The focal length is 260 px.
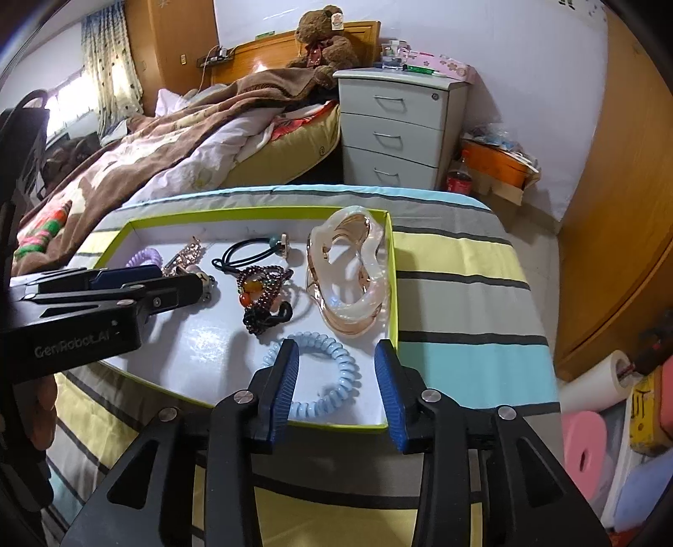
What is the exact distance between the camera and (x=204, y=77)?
53.82 inches

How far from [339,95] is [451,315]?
0.902m

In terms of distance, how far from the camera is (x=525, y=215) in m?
1.008

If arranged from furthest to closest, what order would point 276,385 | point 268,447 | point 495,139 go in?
point 495,139
point 276,385
point 268,447

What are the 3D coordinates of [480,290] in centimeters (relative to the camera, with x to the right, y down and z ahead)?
(11.1, 0.6, 17.6)

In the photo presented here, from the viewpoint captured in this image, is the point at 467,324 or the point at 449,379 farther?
the point at 467,324

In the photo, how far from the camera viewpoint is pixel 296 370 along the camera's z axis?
11.2 cm

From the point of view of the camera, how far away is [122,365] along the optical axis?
144 millimetres

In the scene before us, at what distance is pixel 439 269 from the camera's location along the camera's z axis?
19.1 cm

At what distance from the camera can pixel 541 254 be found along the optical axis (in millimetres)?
867

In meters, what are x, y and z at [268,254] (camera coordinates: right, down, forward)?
(-0.054, -0.023, 0.205)

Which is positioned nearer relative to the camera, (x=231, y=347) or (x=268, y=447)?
(x=268, y=447)

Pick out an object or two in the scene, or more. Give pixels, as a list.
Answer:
- light blue coil hair tie [323, 374]

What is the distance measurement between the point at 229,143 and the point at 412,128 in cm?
56.7

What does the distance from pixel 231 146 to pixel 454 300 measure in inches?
26.91

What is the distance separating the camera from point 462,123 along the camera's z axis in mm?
881

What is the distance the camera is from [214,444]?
0.177 ft

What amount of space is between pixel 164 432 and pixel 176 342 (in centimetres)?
12.3
